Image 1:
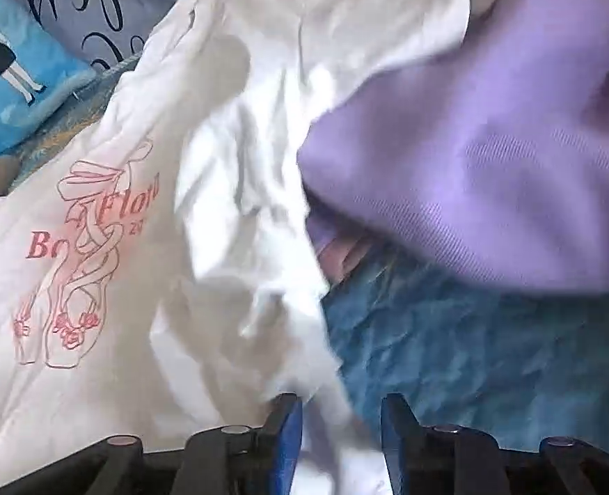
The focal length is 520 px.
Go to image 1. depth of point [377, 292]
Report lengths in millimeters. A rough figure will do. about 232 mm
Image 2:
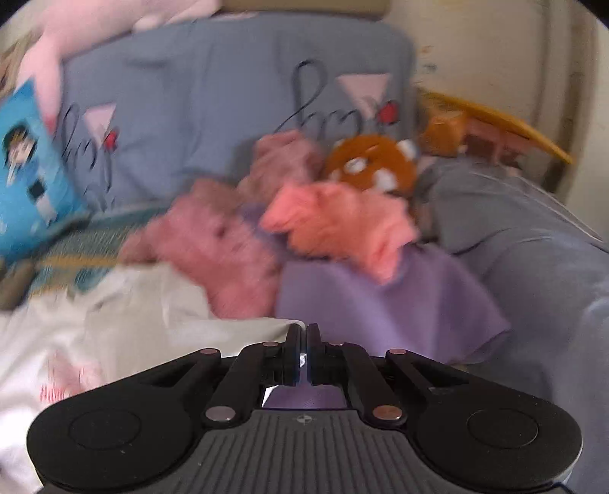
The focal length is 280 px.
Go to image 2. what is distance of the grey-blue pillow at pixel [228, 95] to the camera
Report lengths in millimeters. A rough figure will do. about 477 mm
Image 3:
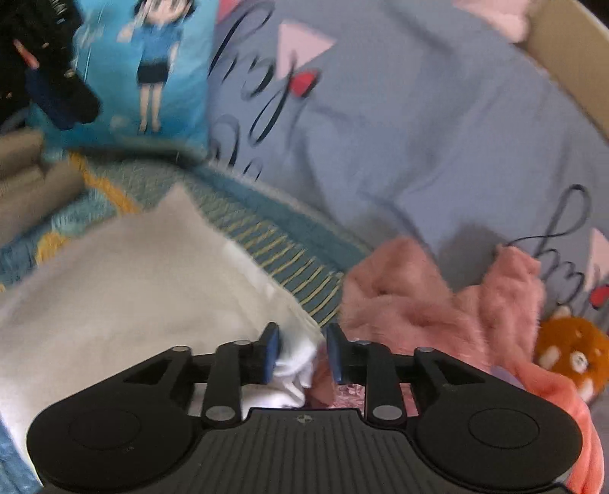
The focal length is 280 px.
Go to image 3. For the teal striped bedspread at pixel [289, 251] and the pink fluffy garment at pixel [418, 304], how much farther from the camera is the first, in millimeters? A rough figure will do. about 152 mm
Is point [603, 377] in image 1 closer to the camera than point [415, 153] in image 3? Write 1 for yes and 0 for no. 1
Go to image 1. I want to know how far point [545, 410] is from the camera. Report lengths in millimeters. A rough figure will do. about 163 mm
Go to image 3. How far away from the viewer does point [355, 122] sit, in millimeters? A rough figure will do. about 350 mm
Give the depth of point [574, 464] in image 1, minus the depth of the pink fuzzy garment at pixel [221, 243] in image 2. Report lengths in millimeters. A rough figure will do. -247 mm
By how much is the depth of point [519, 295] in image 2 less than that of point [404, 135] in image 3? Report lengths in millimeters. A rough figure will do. 88 mm
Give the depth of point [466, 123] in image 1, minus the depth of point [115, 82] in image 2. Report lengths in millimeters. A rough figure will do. -263 mm
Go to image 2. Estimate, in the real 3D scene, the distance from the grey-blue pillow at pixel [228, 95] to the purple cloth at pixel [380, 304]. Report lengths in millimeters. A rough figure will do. about 489 mm
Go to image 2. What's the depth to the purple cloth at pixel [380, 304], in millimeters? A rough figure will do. about 252 mm
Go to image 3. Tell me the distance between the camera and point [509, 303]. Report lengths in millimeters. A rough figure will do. about 267 mm
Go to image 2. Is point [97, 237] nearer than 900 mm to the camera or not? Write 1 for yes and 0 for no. 1
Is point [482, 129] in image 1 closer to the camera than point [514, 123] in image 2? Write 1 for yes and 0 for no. 1
